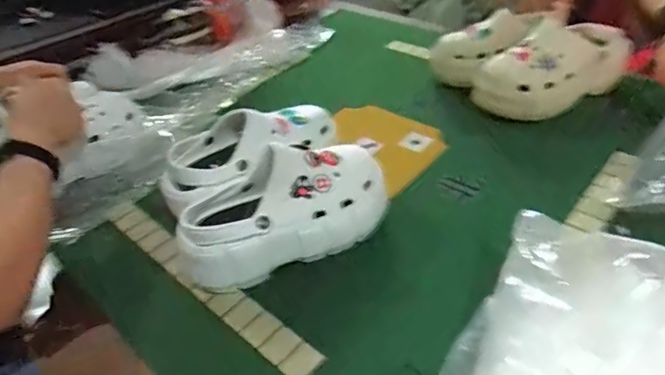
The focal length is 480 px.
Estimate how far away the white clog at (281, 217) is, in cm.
58.2
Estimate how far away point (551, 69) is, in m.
0.739
